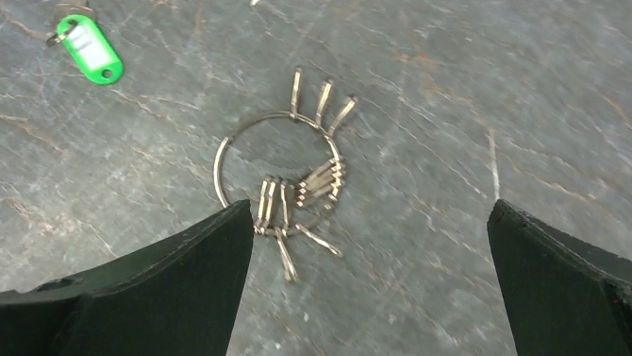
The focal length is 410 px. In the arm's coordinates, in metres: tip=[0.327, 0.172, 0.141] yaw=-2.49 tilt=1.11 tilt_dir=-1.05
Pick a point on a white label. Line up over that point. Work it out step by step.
White label: pixel (86, 42)
Where the gripper would land: (322, 224)
Error right in the image ≈ -0.153 m
Error up in the image ≈ 0.111 m
Image right, in the arm's axes = (cos(yaw), sin(yaw)) = (cos(-2.49), sin(-2.49)) = (-0.795, -0.606)
Image up, in the arm's axes = (-sin(yaw), cos(yaw)) = (0.606, -0.795)
Move = error right × image right + error up × image up = -0.153 × (-0.795, -0.606) + 0.111 × (0.606, -0.795) = (0.189, 0.004) m
New position = tip + move = (0.327, 0.172) + (0.189, 0.004) = (0.516, 0.176) m
Distance to move = √(0.189² + 0.004²) = 0.189 m
Lined up to begin with (within 0.02 m)? 0.189 ≥ 0.02, so no
